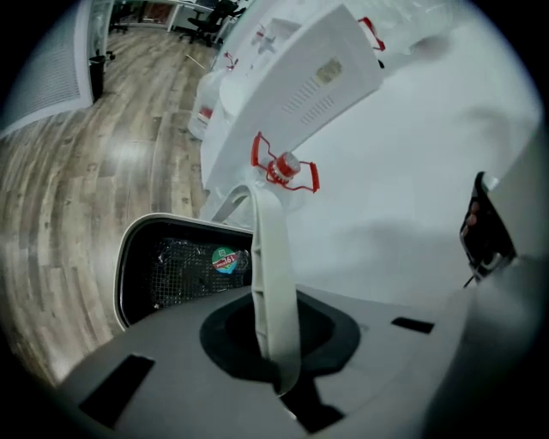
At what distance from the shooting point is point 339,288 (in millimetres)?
417

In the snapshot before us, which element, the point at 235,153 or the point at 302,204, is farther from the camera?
the point at 302,204

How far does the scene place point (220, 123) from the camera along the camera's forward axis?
39.8 centimetres

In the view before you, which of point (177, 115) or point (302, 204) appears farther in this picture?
point (177, 115)

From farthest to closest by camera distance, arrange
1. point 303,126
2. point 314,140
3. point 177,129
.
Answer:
point 177,129 > point 314,140 > point 303,126

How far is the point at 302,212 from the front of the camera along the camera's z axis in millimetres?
520

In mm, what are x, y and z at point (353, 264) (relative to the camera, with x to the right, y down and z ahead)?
(265, 149, 377)

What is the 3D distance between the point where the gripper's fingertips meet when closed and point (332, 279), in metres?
0.425

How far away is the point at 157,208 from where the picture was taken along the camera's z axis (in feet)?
1.603

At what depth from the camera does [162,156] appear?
0.542 meters

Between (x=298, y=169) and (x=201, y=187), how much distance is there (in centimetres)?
57.8

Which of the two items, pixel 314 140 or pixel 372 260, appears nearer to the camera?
pixel 372 260

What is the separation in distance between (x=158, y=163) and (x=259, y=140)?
644mm

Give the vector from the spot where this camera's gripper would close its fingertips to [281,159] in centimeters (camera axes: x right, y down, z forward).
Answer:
(1.2, -20.4, 19.5)

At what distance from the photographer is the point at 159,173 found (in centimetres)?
52.0

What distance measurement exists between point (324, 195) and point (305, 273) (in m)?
0.331

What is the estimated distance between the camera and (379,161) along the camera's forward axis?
0.952 ft

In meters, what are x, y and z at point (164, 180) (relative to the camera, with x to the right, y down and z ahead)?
(-0.558, -0.200, 0.534)

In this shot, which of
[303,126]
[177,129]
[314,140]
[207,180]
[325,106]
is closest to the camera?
[325,106]

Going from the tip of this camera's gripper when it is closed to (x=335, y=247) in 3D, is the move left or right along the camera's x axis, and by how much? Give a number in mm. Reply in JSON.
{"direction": "right", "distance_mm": 209}

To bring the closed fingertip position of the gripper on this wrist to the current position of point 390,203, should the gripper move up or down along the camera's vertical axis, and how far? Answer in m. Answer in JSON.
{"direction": "up", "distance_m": 0.097}

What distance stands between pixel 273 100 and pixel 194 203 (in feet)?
1.912

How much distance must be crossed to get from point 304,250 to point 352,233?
20.8 centimetres

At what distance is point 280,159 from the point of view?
0.307 metres

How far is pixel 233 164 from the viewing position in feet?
1.633

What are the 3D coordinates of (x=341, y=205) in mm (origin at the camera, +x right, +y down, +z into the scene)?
(223, -47, 396)

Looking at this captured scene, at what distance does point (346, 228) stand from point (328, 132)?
1.114 ft
